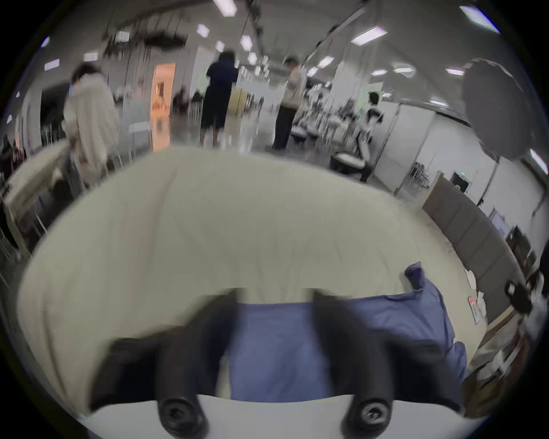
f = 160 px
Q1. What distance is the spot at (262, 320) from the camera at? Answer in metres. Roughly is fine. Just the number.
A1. 0.23

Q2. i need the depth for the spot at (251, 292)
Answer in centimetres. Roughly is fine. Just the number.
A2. 27

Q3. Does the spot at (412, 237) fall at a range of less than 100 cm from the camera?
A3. yes

